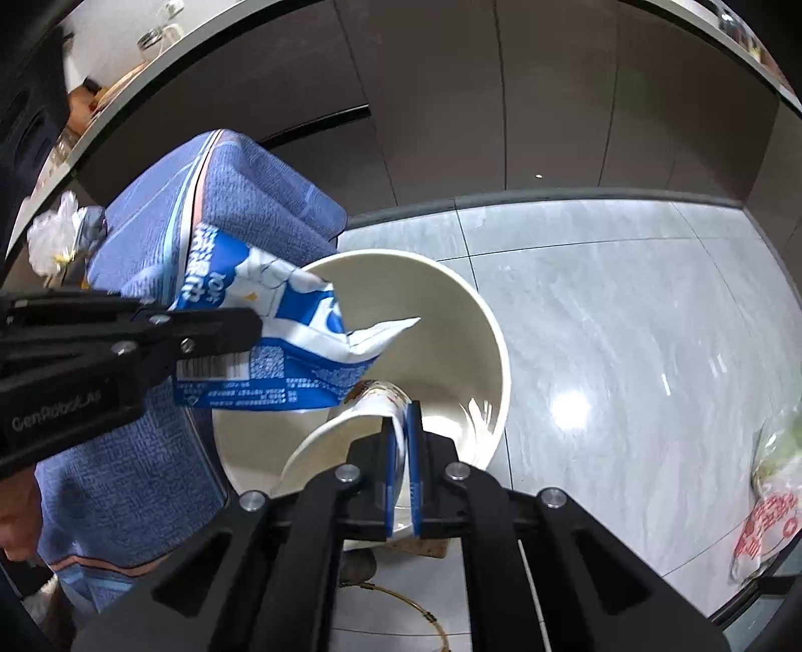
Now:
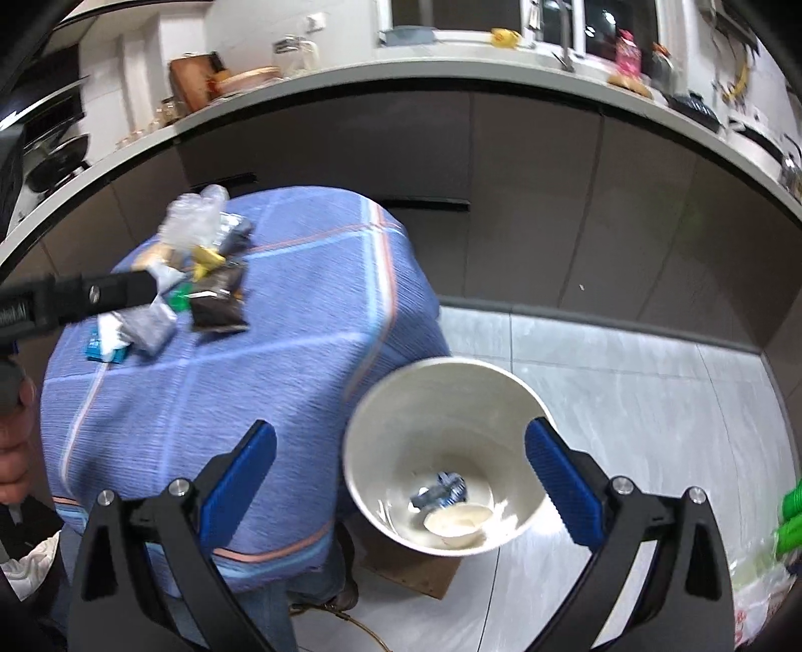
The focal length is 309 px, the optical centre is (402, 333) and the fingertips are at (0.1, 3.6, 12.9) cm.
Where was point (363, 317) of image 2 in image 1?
[158, 246]
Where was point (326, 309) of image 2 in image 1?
[131, 258]
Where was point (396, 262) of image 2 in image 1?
[212, 170]
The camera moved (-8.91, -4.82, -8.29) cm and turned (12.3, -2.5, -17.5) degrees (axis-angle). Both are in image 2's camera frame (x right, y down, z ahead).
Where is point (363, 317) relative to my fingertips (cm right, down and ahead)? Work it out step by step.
Same point in image 1: (158, 246)
Lens distortion: too large to triangulate
Depth ≈ 23.2 cm
Right of the camera = (x − centre x) × depth ÷ focal length = (363 − 402) × 23.2 ÷ 309 = -2.9 cm
Down from the camera = (y − centre y) × depth ÷ focal length = (317 − 333) × 23.2 ÷ 309 = -1.2 cm
From the fingertips = (right, down, depth) − fingertips = (-2.9, -1.2, 23.2) − (0.1, 3.6, 12.9) = (-3.0, -4.8, 10.3) cm
Would closing now pinch that exact spot? no
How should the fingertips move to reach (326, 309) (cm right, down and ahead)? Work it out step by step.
Same point in image 1: (131, 258)
Lens distortion: too large to triangulate
Depth ≈ 23.9 cm
Right of the camera ≈ -6.1 cm
Down from the camera ≈ -1.9 cm
From the fingertips = (right, down, depth) − fingertips = (-6.1, -1.9, 23.9) − (0.1, 3.6, 12.9) = (-6.2, -5.5, 11.0) cm
Would closing now pinch that exact spot? no
